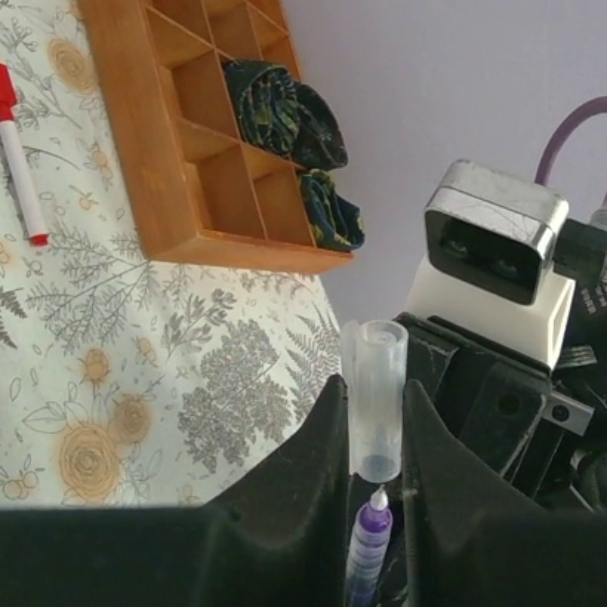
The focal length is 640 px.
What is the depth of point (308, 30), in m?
0.70
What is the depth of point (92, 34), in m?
0.45
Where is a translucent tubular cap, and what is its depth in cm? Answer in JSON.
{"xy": [375, 341], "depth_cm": 14.0}
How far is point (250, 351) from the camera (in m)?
0.52
